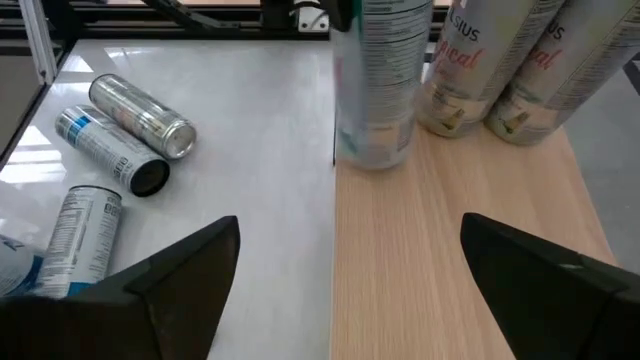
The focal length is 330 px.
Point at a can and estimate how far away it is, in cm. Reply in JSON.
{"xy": [150, 120], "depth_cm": 41.1}
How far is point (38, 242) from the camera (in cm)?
39.1
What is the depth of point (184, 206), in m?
0.412
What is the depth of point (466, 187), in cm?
25.4
